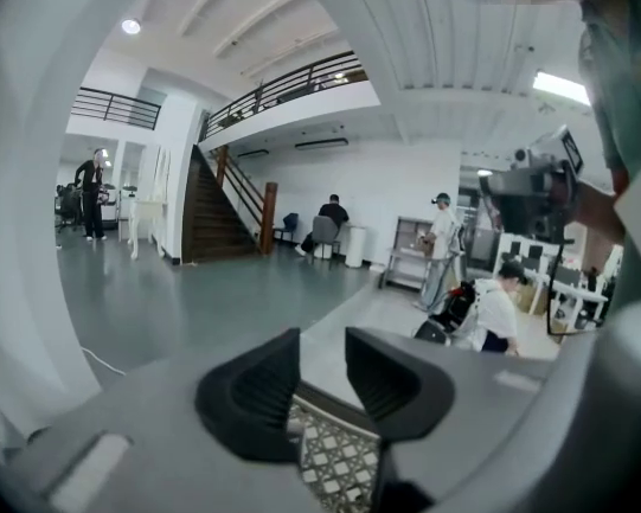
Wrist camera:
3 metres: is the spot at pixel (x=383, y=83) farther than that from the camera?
No
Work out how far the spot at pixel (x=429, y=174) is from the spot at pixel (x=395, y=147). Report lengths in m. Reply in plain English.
A straight line from the spot at pixel (x=429, y=174) to the spot at pixel (x=395, y=147) would be 0.85 metres long.
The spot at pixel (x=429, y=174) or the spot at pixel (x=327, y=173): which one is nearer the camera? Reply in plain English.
Of the spot at pixel (x=429, y=174) and the spot at pixel (x=327, y=173), the shallower in depth is the spot at pixel (x=429, y=174).
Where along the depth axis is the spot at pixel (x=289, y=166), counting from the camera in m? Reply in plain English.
From where the picture was taken, the spot at pixel (x=289, y=166) is about 4.20 metres away.
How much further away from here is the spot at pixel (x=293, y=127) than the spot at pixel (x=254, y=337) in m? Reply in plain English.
Taking the spot at pixel (x=254, y=337) as the reference, the spot at pixel (x=293, y=127) is farther away by 1.67 metres.
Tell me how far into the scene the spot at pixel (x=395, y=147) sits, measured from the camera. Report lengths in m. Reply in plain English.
The z-distance from the camera to the spot at pixel (x=395, y=147) is 2.99 metres.
